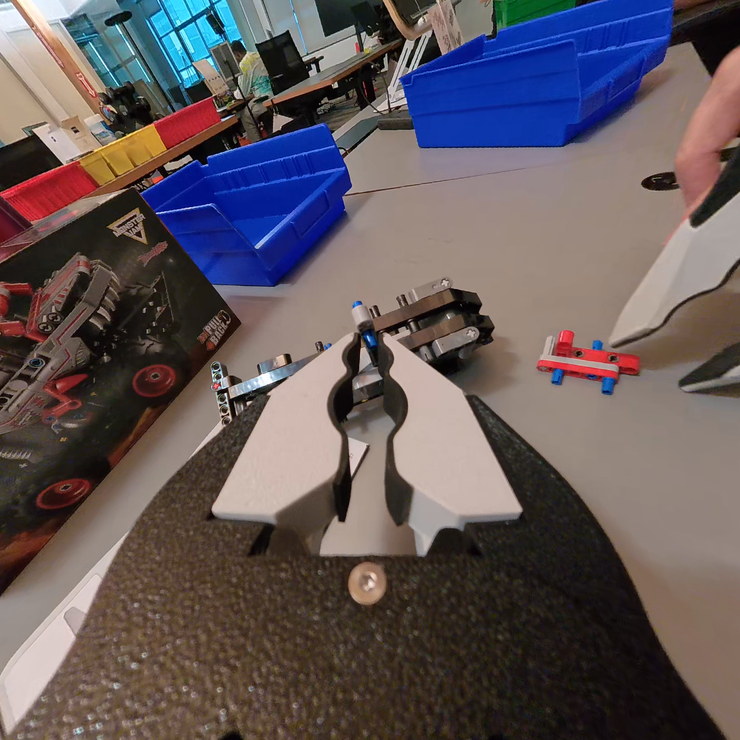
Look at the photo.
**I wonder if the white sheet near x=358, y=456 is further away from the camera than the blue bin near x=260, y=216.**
No.

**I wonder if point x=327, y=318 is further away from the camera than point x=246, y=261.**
No.

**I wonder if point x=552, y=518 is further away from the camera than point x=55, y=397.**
No.

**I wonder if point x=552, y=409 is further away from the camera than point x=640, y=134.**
No.

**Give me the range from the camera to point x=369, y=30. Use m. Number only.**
3.246

